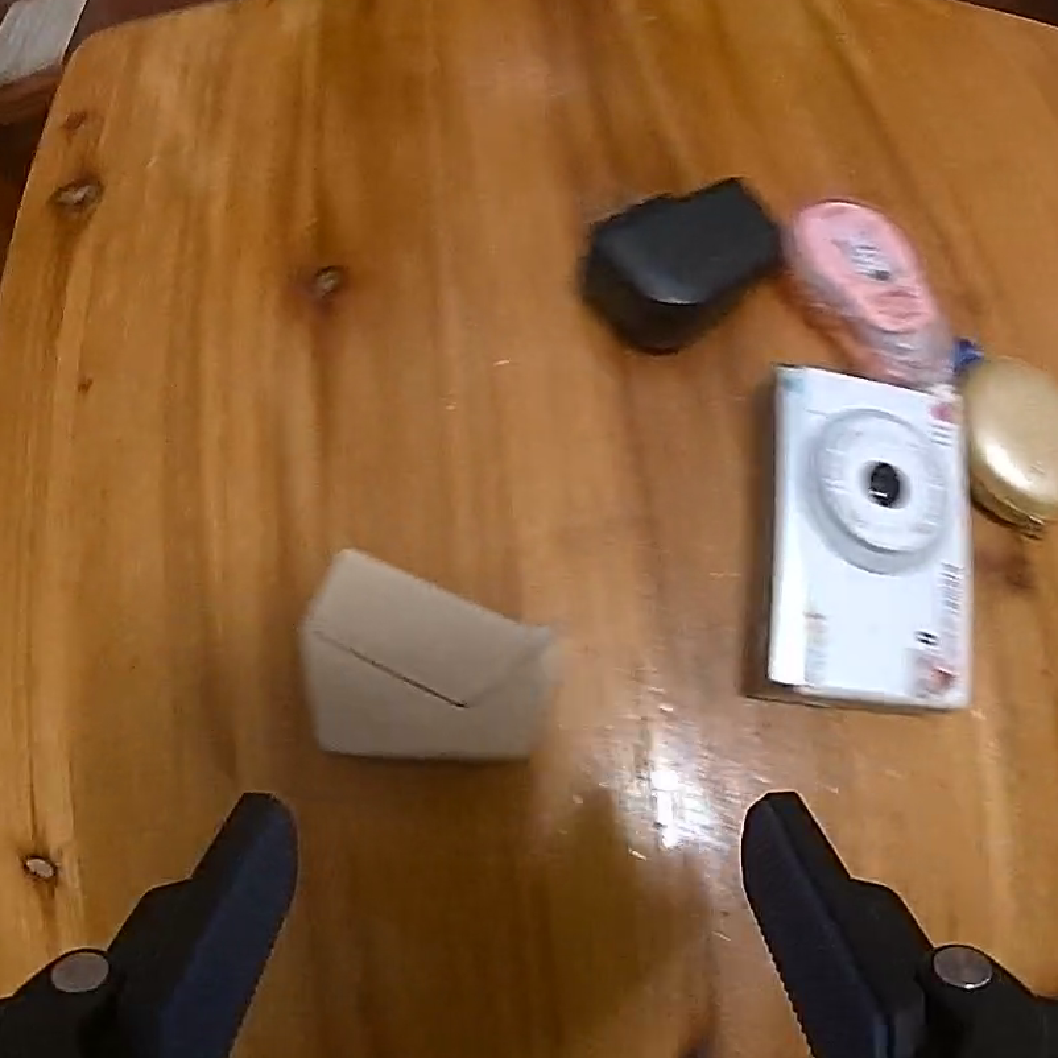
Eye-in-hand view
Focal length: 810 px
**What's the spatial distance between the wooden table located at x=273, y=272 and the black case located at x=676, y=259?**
around 0.124 m

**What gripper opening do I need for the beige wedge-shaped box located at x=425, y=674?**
around 0.040 m

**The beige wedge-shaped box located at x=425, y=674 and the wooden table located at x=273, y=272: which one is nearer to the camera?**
the beige wedge-shaped box

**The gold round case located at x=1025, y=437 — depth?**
around 0.206 m

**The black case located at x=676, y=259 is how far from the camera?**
around 0.208 m

